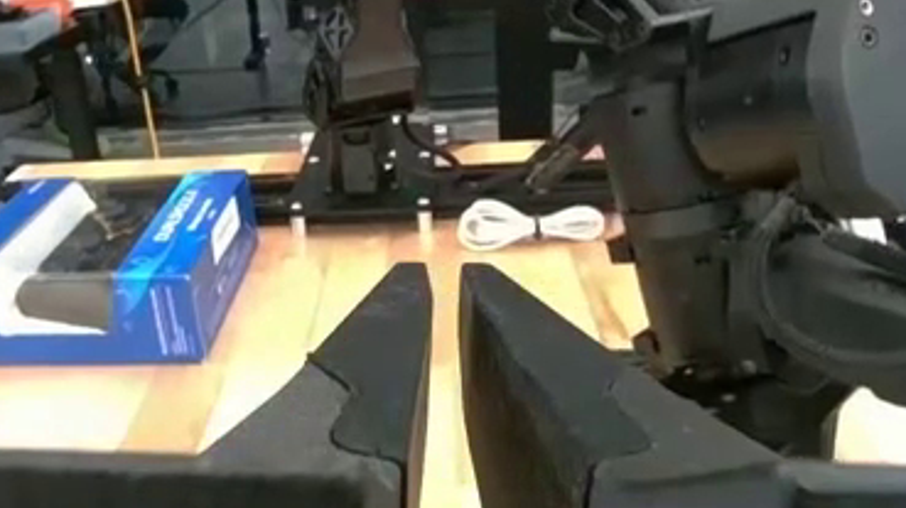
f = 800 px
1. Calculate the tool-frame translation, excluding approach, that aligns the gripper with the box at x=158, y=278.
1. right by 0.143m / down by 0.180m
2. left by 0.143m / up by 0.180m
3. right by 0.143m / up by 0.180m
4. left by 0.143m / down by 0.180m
4.
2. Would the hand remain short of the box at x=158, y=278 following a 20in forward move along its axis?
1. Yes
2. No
2.
